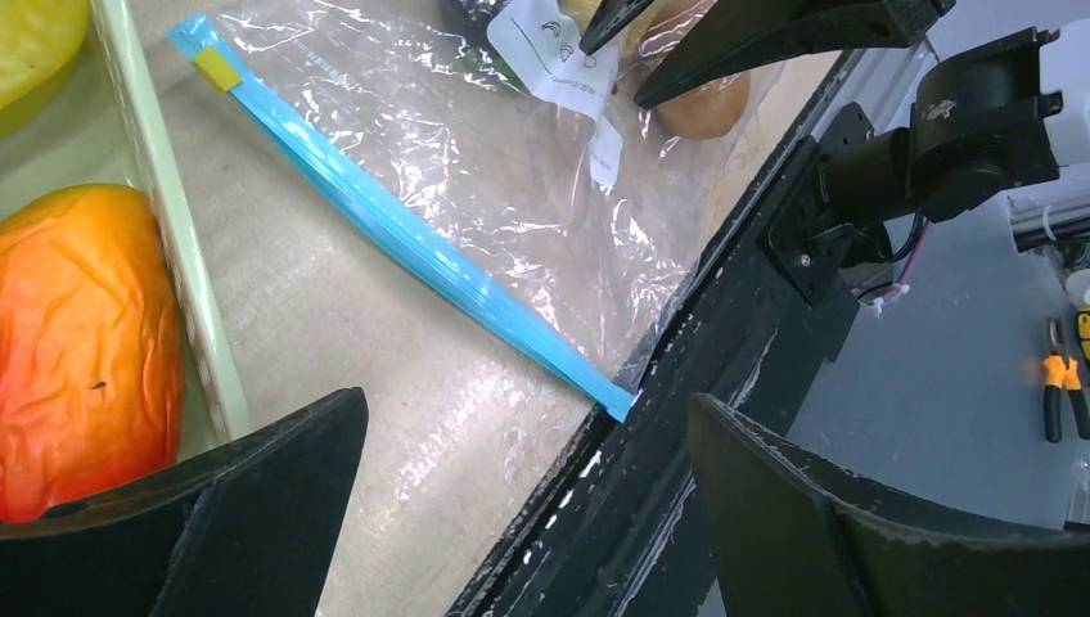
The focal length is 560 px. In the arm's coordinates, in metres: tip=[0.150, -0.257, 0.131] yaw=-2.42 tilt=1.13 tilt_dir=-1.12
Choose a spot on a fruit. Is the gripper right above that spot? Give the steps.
Fruit: pixel (89, 305)
Going straight down, the gripper lands at: (401, 415)
Error right in the image ≈ -0.108 m
Error up in the image ≈ 0.027 m
Image right, in the arm's axes = (cos(yaw), sin(yaw)) = (cos(-2.42), sin(-2.42)) = (-0.751, -0.661)
Image up, in the arm's axes = (-sin(yaw), cos(yaw)) = (0.661, -0.751)
Move = error right × image right + error up × image up = -0.108 × (-0.751, -0.661) + 0.027 × (0.661, -0.751) = (0.099, 0.051) m
New position = tip + move = (0.150, -0.257) + (0.099, 0.051) = (0.249, -0.206) m
Length of the move = √(0.099² + 0.051²) = 0.111 m
Lined up (within 0.02 m)? 0.111 ≥ 0.02, so no
